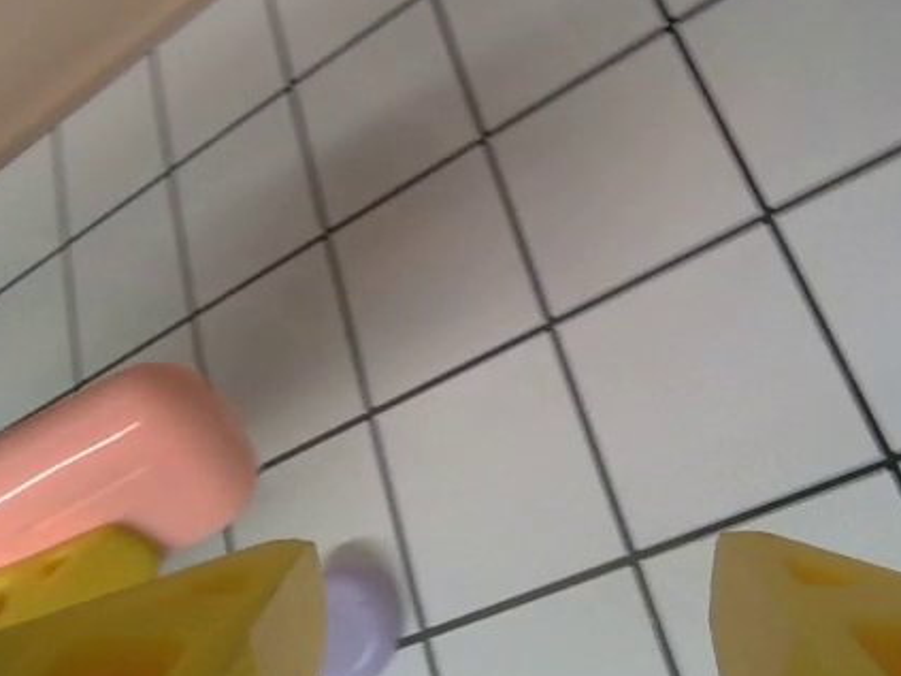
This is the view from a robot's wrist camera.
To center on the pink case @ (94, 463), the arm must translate left.
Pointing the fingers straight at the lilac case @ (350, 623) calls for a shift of 6.7 cm to the left and 23.0 cm down.
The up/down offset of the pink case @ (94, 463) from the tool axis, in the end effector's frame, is 3.7 cm down.
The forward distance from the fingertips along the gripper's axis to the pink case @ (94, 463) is 6.4 cm.
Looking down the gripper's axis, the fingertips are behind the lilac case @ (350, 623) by 19.1 cm.
